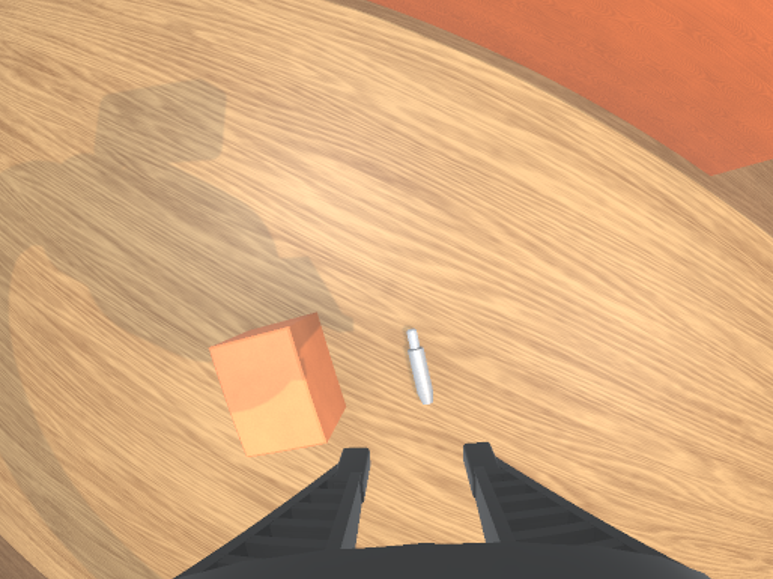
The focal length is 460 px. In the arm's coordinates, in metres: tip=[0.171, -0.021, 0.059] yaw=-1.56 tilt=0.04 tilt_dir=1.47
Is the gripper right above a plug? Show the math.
Plug: at (420, 369)
Spot straight below the gripper: (420, 373)
Gap right in the picture ~ 0.000 m
Gap up in the picture ~ 0.003 m
Picture right, in the arm's axes = (cos(yaw), sin(yaw)) = (cos(-1.56), sin(-1.56)) = (0.011, -1.000)
Picture up, in the arm's axes = (-sin(yaw), cos(yaw)) = (1.000, 0.011)
Move = gap right * picture right + gap up * picture up = 0.000 * (0.011, -1.000) + 0.003 * (1.000, 0.011) = (0.003, 0.000) m
New position = tip + move = (0.171, -0.021) + (0.003, 0.000) = (0.174, -0.021) m
Distance to move = sqrt(0.003**2 + 0.000**2) = 0.003 m
Lined up (within 0.02 m)? 0.003 < 0.02, so yes
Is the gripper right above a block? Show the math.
Block: at (280, 385)
Spot straight below the gripper: (420, 373)
Gap right in the picture ~ -0.063 m
Gap up in the picture ~ 0.008 m, after correcting for the viewing angle (in raw pixels, the point is below the landing spot)
Picture right, in the arm's axes = (cos(yaw), sin(yaw)) = (cos(-1.56), sin(-1.56)) = (0.011, -1.000)
Picture up, in the arm's axes = (-sin(yaw), cos(yaw)) = (1.000, 0.011)
Move = gap right * picture right + gap up * picture up = -0.063 * (0.011, -1.000) + 0.008 * (1.000, 0.011) = (0.007, 0.063) m
New position = tip + move = (0.171, -0.021) + (0.007, 0.063) = (0.178, 0.042) m
Distance to move = sqrt(0.007**2 + 0.063**2) = 0.063 m
Lined up (within 0.02 m)? 0.063 >= 0.02, so no
